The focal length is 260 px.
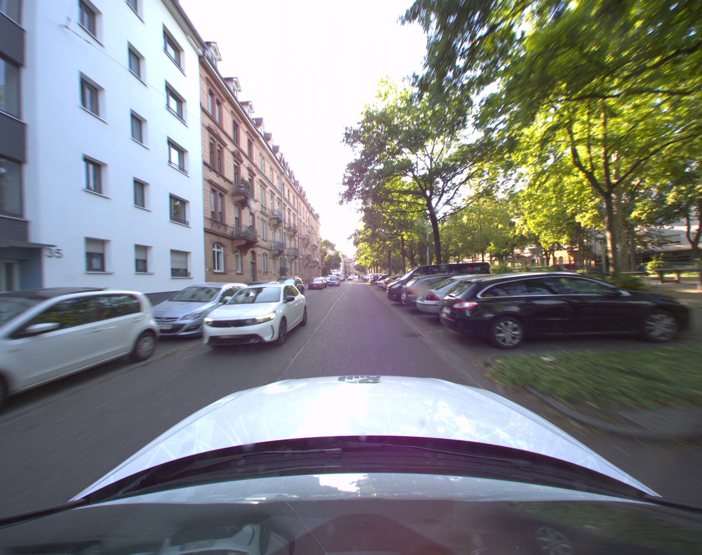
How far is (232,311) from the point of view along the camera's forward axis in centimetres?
577

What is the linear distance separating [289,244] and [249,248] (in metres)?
16.9

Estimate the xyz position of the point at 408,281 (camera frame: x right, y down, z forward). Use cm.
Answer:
(223, 23, 1111)

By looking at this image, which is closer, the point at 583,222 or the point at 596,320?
the point at 596,320

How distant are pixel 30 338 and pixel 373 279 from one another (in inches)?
1554

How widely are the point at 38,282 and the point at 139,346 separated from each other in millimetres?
6514

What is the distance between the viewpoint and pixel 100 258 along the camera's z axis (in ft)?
34.1

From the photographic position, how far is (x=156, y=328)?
6015 mm

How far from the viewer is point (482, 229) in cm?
3414

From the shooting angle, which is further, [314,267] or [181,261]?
[314,267]

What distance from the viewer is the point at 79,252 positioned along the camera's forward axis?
9.29 meters

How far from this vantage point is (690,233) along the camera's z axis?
105 feet

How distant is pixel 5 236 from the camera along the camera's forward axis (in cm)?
757

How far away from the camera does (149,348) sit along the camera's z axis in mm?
5542

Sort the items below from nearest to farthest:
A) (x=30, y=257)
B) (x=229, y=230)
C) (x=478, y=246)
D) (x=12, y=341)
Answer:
(x=12, y=341), (x=30, y=257), (x=229, y=230), (x=478, y=246)

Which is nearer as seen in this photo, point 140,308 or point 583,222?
point 140,308

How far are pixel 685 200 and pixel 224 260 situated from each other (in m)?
51.7

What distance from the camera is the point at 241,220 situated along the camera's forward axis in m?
23.0

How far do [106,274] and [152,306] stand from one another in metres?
6.90

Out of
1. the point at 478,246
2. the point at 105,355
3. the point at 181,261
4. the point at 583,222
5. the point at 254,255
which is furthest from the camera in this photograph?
the point at 583,222

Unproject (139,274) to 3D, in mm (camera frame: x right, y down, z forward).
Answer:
(-9736, -54, 11836)

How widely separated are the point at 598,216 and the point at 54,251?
158ft

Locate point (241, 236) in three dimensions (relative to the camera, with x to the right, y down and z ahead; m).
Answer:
(-9.96, -3.41, 22.96)
